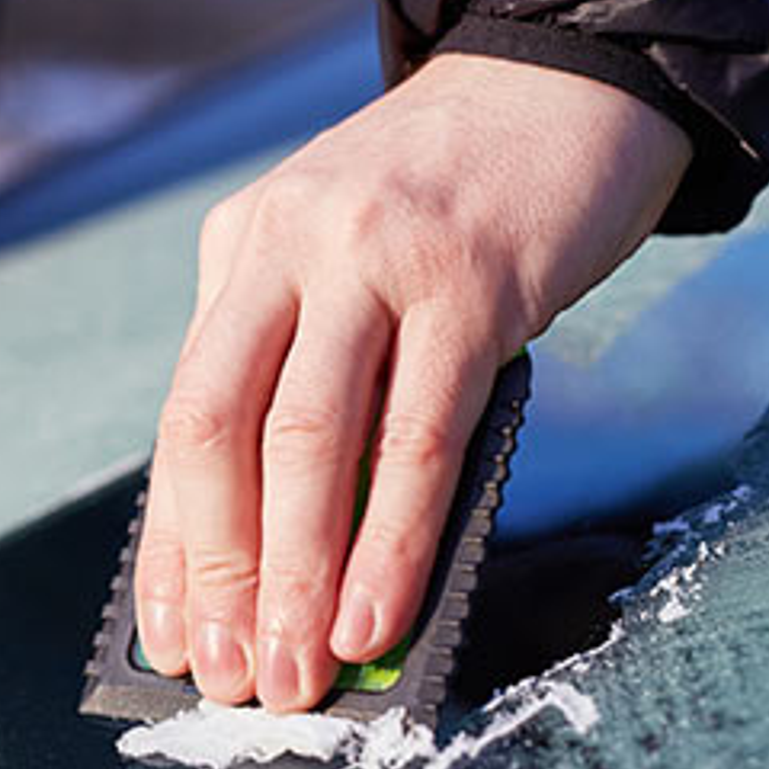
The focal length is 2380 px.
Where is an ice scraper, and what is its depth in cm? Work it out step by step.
Position in the image: (389, 671)
Opposite edges: (84, 712), (491, 530)
Size in the image = √((491 − 84)² + (712 − 530)²) = 446 px
Physical size ≈ 10.5 cm
Depth = focal length × physical size / size in the image = 2380 × 10.5 / 446 = 56.0 cm
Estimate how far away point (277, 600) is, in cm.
55.8
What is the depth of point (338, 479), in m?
0.56
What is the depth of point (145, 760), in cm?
58.5
